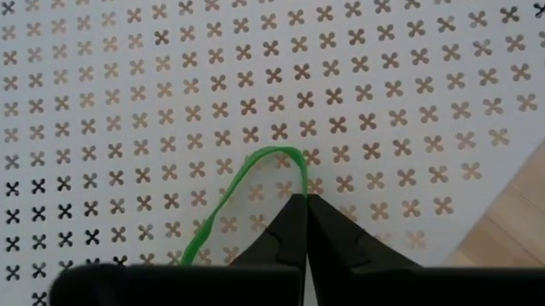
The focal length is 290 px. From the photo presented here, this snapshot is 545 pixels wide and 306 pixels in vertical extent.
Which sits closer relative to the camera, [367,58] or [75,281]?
[75,281]

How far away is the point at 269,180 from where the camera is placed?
0.447ft

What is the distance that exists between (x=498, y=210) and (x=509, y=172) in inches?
0.68

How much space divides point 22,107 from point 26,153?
2.4 centimetres

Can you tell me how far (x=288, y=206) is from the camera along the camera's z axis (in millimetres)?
92

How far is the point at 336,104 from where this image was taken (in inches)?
5.32

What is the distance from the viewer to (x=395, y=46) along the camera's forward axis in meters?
0.14

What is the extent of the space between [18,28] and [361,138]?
0.603ft

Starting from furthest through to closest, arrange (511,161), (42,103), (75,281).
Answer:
(42,103) > (511,161) > (75,281)

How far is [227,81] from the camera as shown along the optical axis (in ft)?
0.46

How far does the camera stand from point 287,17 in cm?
14.1

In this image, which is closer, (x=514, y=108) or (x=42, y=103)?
(x=514, y=108)

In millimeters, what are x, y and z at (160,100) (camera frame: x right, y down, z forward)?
(-54, -26, 144)

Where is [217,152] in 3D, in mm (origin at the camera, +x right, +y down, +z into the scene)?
(-26, 0, 139)

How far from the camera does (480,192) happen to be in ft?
0.41

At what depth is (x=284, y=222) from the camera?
3.15 inches

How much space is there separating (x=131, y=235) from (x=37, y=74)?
9.7 cm

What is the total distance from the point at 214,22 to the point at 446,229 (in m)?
0.14

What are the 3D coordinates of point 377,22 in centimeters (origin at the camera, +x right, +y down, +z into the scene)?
(4.9, -6.1, 13.6)

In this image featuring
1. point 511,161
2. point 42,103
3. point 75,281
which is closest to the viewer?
point 75,281

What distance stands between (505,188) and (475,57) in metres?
0.06

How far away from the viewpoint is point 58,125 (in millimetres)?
149
